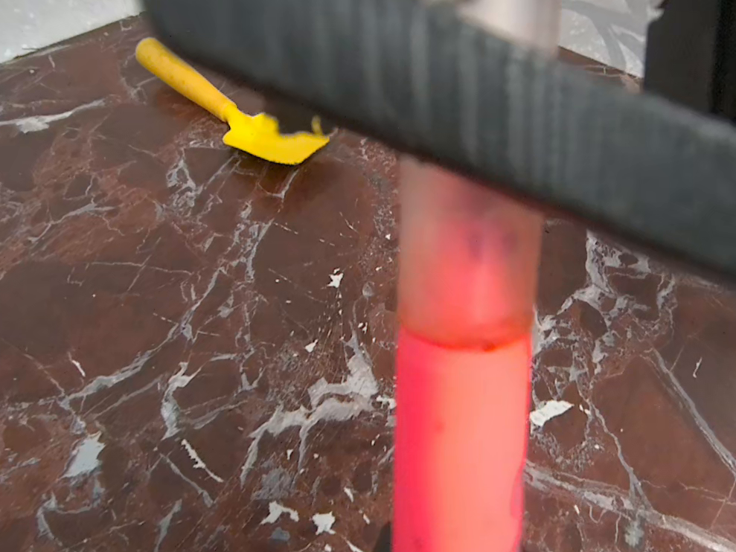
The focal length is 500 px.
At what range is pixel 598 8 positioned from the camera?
22.13 inches

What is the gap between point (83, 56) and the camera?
1.704 feet

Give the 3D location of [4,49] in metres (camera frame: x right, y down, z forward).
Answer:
(-0.341, -0.204, 0.545)

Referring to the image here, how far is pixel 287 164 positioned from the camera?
418 millimetres

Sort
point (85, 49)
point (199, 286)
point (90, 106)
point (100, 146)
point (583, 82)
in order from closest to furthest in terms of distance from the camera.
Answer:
point (583, 82)
point (199, 286)
point (100, 146)
point (90, 106)
point (85, 49)

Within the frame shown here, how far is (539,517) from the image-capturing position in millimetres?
244

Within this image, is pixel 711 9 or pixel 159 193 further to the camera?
pixel 159 193

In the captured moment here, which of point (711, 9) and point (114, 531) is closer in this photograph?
point (711, 9)

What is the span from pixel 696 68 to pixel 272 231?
332 millimetres

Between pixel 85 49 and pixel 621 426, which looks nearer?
pixel 621 426

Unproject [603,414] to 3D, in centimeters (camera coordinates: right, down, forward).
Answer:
(13.7, 7.5, 27.4)

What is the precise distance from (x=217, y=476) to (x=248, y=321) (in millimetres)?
88

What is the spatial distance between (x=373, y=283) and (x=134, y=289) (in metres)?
0.15

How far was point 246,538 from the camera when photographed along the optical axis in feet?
0.82

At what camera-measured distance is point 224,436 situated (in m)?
0.28

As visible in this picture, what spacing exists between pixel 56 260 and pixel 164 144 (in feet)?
0.40

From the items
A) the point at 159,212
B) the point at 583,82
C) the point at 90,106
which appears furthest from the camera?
the point at 90,106

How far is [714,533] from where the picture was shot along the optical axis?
0.23 meters

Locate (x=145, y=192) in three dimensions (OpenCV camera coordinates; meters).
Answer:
(-0.158, -0.058, 0.400)

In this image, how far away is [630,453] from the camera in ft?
0.85

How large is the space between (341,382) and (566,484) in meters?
0.13

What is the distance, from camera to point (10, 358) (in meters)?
0.32

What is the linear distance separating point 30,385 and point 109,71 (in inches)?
12.10
